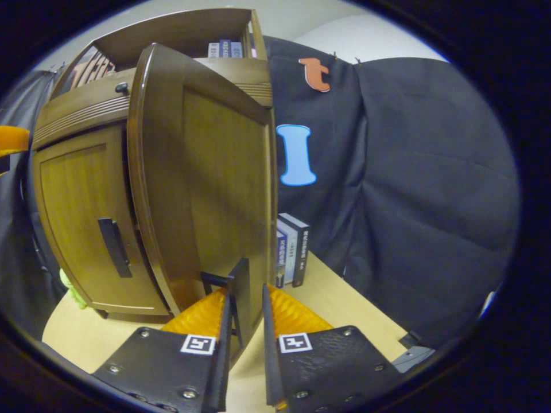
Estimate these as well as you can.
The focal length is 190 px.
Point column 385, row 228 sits 78 cm from the camera.
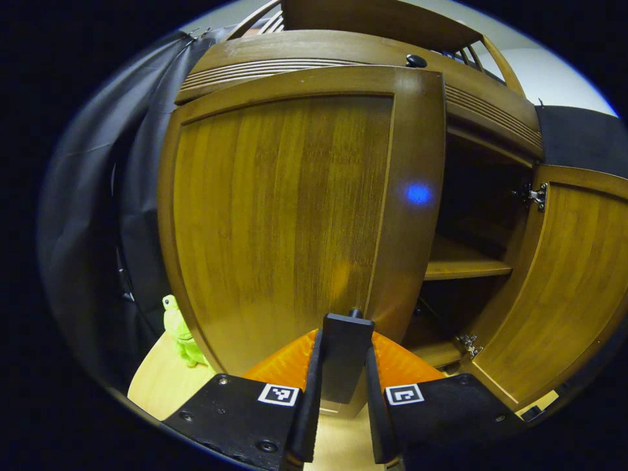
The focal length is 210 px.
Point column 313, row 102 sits 11 cm from the camera.
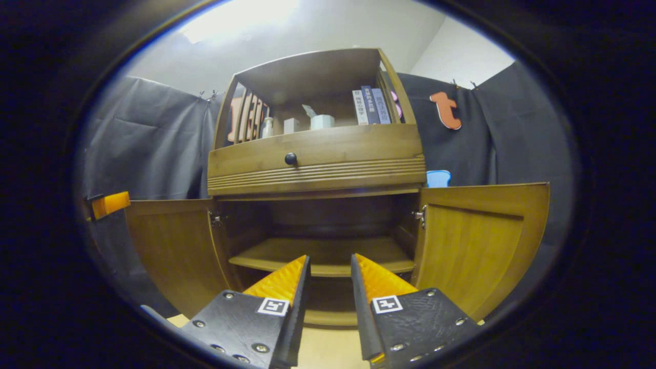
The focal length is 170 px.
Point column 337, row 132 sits 36 cm from the camera.
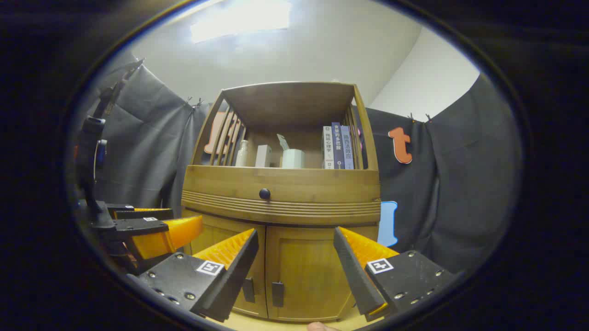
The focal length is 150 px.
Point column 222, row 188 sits 34 cm from the camera.
